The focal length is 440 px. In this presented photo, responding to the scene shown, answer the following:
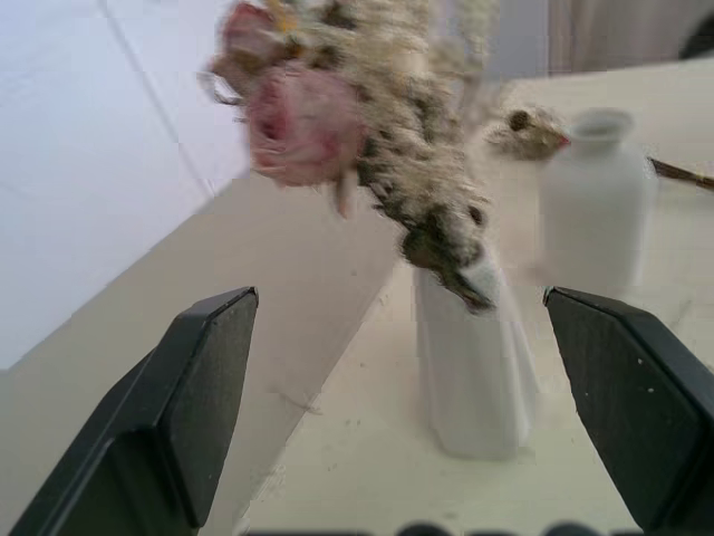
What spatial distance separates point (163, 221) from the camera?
657 millimetres

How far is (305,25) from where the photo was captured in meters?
0.160

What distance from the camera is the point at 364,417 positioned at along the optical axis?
332 mm

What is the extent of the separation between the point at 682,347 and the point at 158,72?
703 millimetres

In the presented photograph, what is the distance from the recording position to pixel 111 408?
0.203 feet

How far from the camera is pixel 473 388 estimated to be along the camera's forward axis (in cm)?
25.1

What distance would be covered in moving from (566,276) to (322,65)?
0.279 m

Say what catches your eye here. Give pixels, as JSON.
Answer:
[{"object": "pale pink bloom", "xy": [302, 124]}]

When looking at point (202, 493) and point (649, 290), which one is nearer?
point (202, 493)

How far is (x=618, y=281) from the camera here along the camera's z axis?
0.343 meters

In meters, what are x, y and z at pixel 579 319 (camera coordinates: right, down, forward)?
(0.044, 0.010, 0.087)

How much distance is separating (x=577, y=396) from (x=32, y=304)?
61.1cm

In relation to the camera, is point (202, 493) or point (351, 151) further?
point (351, 151)

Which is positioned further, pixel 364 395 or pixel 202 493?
pixel 364 395

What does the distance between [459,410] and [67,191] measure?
0.533 m

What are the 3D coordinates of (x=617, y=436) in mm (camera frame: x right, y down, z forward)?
(47, 30, 79)

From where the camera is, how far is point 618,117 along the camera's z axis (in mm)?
308

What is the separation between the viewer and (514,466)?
0.272 metres
